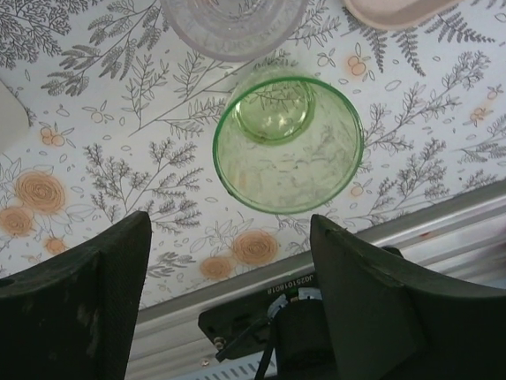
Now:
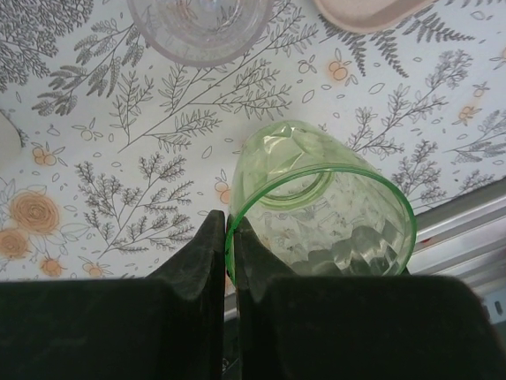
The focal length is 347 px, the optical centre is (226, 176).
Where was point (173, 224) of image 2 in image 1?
[180, 209]
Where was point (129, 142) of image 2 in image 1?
[140, 127]
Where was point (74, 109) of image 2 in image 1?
[85, 90]
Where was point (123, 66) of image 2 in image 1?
[138, 49]
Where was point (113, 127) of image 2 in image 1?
[125, 111]
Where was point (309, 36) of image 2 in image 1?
[331, 29]
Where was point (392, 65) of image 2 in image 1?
[411, 63]
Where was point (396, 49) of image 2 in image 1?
[417, 47]
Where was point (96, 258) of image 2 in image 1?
hidden
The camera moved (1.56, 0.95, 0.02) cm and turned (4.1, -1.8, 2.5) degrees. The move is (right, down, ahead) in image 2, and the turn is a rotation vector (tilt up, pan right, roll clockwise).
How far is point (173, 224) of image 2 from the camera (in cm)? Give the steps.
In image 1: (180, 209)
Lens distortion: small
With the camera's turn undone = (180, 209) rotated by (-4.1, 1.8, -2.5) degrees = (193, 236)
Shift in x = 193 - 173 = 20 px
Pixels from centre = 193 - 226 = -33 px
Depth = (focal length · move right - pixels from centre · move ahead) / shift = (347 · 1.56 - (-33) · 0.02) / 20 = (541.32 - (-0.66)) / 20 = 541.98 / 20 = 27.1 cm
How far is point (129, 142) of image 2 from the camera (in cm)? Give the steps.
In image 1: (140, 127)
Lens distortion: small
With the camera's turn undone = (140, 127) rotated by (-4.1, 1.8, -2.5) degrees = (151, 156)
Shift in x = 151 - 129 = 22 px
Pixels from centre = 151 - 226 = -75 px
Depth = (focal length · move right - pixels from centre · move ahead) / shift = (347 · 1.56 - (-75) · 0.02) / 22 = (541.32 - (-1.5)) / 22 = 542.82 / 22 = 24.7 cm
